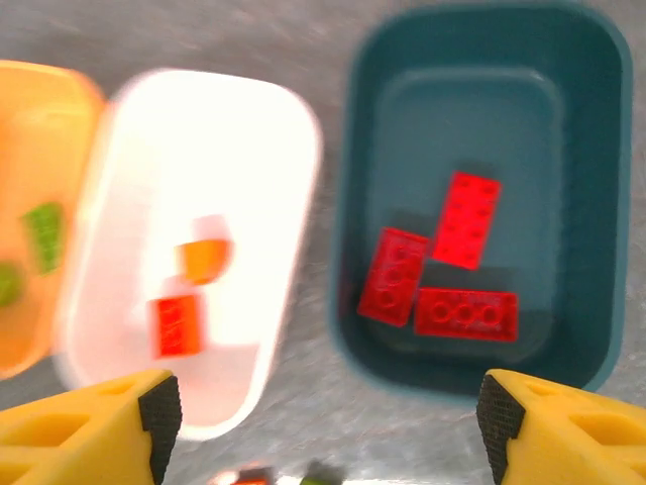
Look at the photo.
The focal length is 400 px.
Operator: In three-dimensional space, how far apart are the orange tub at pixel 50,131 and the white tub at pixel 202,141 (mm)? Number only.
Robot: 165
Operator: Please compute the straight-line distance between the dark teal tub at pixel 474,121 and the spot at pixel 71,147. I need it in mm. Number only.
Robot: 366
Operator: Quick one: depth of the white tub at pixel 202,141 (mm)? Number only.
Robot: 345
